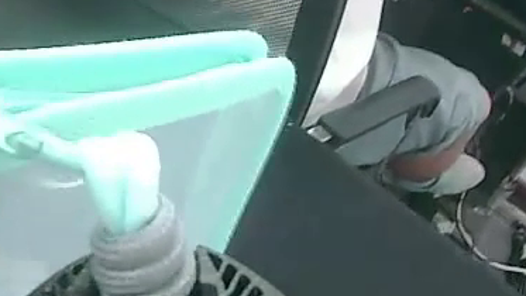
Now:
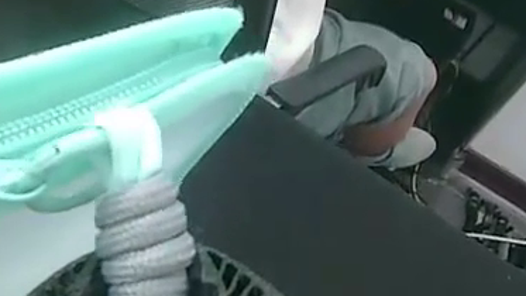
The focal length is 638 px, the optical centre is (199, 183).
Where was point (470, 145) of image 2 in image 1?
[520, 176]
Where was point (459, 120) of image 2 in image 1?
[510, 149]
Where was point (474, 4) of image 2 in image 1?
out of view
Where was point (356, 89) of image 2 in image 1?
[407, 119]
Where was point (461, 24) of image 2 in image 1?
[520, 51]
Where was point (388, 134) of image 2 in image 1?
[436, 162]
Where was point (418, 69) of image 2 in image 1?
[472, 100]
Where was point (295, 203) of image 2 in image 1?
[339, 254]
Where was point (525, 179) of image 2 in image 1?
out of view
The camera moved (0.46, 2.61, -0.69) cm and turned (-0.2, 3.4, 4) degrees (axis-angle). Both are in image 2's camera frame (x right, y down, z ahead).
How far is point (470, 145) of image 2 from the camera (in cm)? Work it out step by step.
Same point in image 1: (520, 176)
Lens distortion: small
Corrected for the turn = (520, 176) rotated by (0.2, -3.4, -4) degrees = (473, 154)
Shift in y = 154 - 145 = 9 px, too small to triangulate
Estimated depth: about 223.4 cm
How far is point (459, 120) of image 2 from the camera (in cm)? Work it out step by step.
Same point in image 1: (510, 149)
Lens distortion: small
Corrected for the turn = (510, 149) rotated by (0.2, -3.4, -4) degrees = (461, 128)
Shift in y = 128 - 120 = 8 px, too small to triangulate
Estimated depth: about 217.8 cm
